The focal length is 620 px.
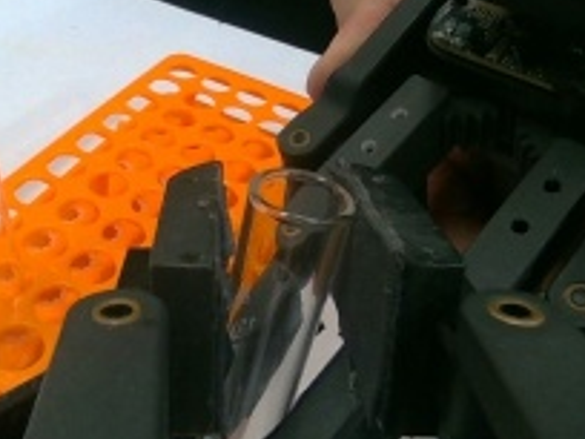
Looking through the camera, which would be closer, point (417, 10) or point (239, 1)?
point (417, 10)

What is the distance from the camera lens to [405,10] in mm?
148

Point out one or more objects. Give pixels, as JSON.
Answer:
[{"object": "glass tube", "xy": [282, 279]}]

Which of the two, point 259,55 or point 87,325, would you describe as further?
point 259,55

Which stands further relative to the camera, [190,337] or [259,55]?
[259,55]

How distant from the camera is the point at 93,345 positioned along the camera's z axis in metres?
0.064

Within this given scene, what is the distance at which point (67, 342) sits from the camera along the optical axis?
6.4 cm

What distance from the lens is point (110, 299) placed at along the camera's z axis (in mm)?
72

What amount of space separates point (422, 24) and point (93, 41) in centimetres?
36.3

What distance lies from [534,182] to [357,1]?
76 millimetres

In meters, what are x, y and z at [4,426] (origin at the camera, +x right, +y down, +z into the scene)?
(-0.033, 0.024, 0.068)

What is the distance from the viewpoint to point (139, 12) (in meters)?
0.498

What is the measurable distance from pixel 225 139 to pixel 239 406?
0.793 feet

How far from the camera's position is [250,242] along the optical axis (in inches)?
3.36

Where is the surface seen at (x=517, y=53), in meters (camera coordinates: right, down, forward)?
(0.044, -0.033, 0.130)

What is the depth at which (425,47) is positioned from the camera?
0.149 m

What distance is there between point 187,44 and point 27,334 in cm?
32.2

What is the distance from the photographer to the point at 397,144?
13.5 centimetres
